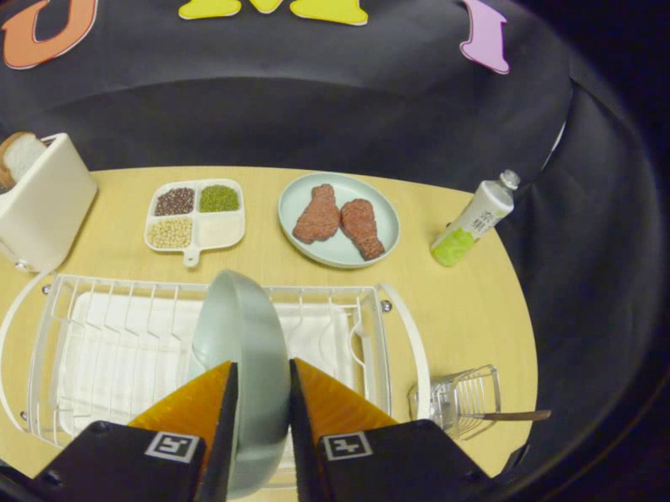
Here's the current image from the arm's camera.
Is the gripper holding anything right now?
Yes, it is holding a pale blue-green dish between its fingers.
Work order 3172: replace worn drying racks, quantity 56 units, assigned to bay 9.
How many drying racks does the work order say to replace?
56 units
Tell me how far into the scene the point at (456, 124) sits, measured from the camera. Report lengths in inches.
23.2 inches
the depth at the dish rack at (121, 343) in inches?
9.4 inches
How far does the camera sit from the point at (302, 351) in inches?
12.1 inches
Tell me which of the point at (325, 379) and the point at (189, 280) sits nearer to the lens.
the point at (325, 379)
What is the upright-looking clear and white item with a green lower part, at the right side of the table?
Bottle
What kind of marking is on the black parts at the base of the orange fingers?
Square black-and-white markers
